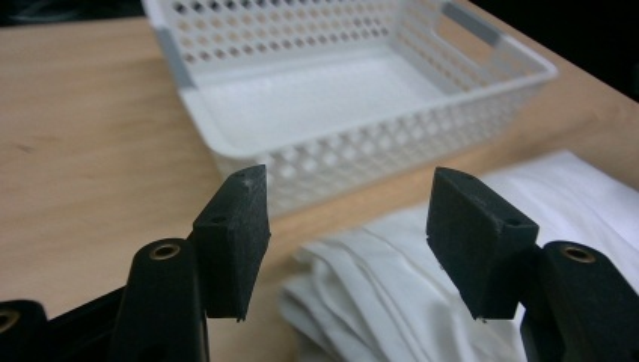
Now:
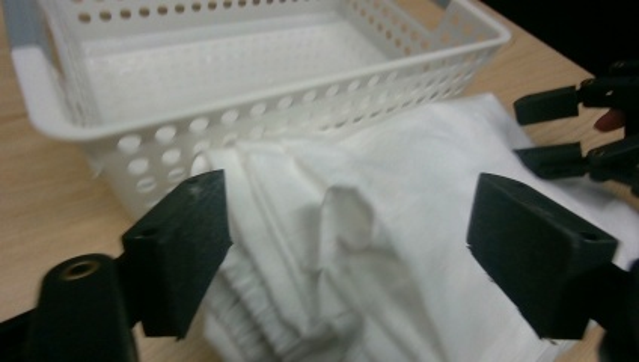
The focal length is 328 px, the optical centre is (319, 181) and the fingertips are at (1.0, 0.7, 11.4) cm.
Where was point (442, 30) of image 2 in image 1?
[491, 65]
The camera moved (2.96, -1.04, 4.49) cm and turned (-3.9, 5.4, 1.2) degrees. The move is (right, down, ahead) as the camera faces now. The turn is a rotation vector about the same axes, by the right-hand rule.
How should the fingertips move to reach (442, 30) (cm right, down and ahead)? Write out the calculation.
In image 1: (491, 65)
Lens distortion: small
With the camera's turn undone = (491, 65) rotated by (3.9, -5.4, -1.2) degrees = (455, 42)
Parallax in x = 455 - 442 = 13 px
Pixels from centre = 455 - 319 = 136 px
Depth = (focal length × move right - pixels from centre × move ahead) / parallax = (328 × 2.96 - 136 × 4.49) / 13 = (970.88 - 610.64) / 13 = 360.24 / 13 = 27.7 cm
Right of the camera = (x - centre x) × depth / focal length = (442 - 319) × 27.7 / 328 = 10.4 cm
Down from the camera = (y - centre y) × depth / focal length = (30 - 181) × 27.7 / 328 = -12.8 cm
From the fingertips = (right, down, depth) - fingertips = (10.4, -12.8, 27.7) - (1.0, 0.7, 11.4) = (9.4, -13.5, 16.3) cm
Between the fingers? no
